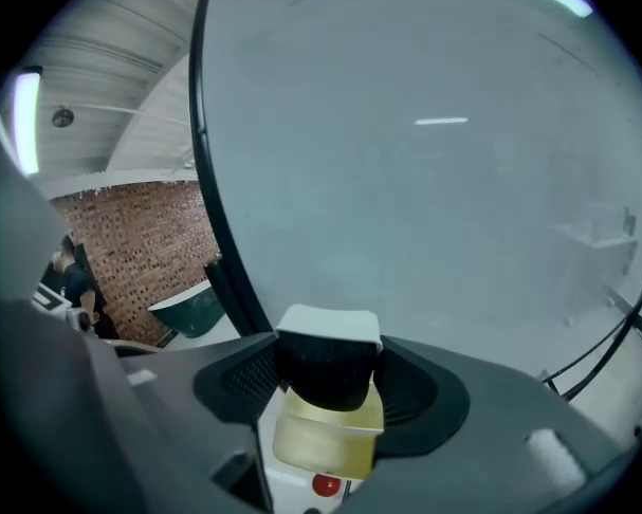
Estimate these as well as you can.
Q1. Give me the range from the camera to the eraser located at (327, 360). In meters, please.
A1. 0.075 meters.

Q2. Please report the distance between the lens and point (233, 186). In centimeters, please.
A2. 9.7 centimeters.

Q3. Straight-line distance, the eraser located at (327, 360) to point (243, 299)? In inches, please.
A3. 3.6 inches.

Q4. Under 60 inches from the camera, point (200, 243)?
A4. No.

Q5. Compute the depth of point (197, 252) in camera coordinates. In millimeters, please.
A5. 2477 millimeters.

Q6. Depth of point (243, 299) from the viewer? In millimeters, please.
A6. 129 millimeters.

